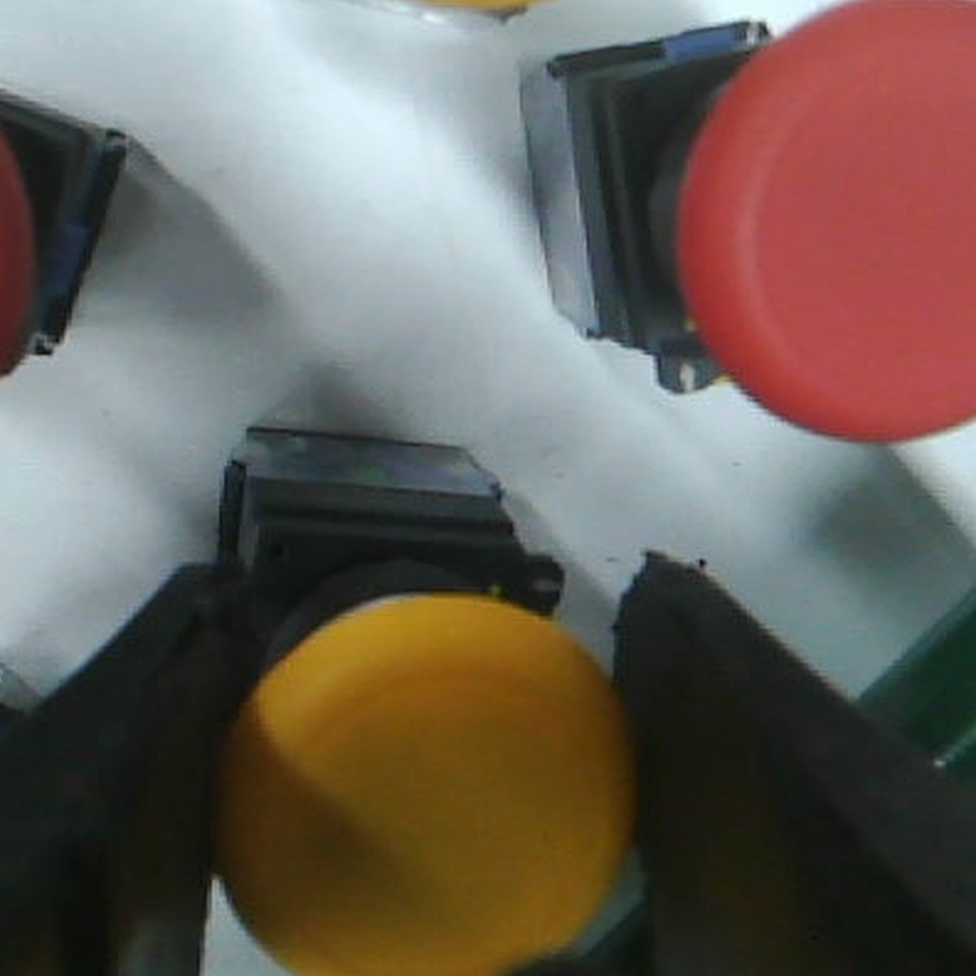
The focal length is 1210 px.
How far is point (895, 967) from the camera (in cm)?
6.8
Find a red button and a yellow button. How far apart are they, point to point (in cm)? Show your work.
Red button: pixel (895, 203), depth: about 10.0 cm
Yellow button: pixel (425, 782), depth: about 10.4 cm
Gap across the image: about 6.3 cm
Depth gap = 10.4 - 10.0 = 0.4 cm
Straight-line distance = sqrt(gap across the image^2 + depth gap^2) = sqrt(6.3^2 + 0.4^2) = 6.3 cm
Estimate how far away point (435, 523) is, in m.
0.144
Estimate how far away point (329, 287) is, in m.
0.170
